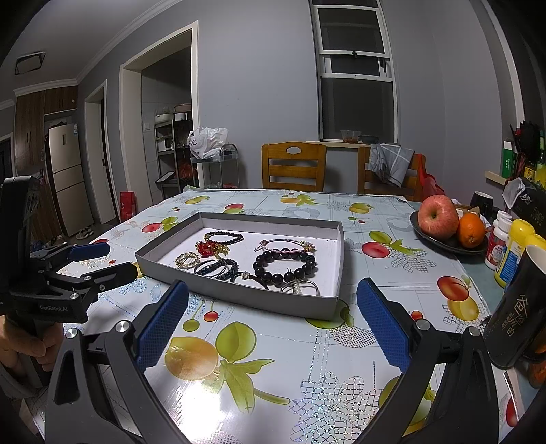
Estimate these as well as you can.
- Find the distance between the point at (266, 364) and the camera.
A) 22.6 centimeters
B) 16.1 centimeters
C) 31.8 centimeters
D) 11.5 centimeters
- B)
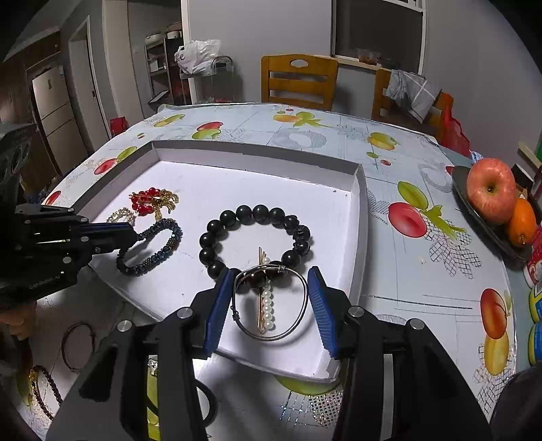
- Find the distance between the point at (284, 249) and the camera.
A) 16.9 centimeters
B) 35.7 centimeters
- A)
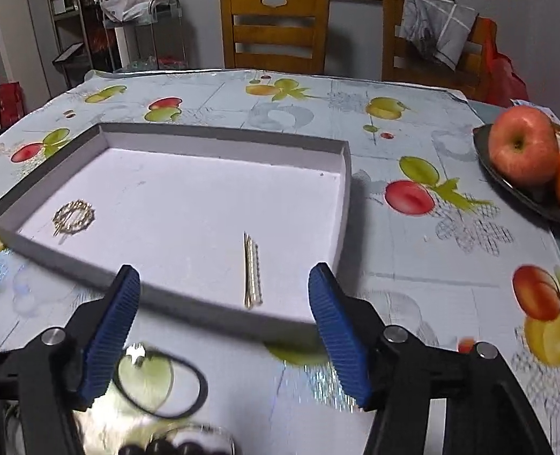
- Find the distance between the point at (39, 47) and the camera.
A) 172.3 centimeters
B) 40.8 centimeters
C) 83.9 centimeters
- A)
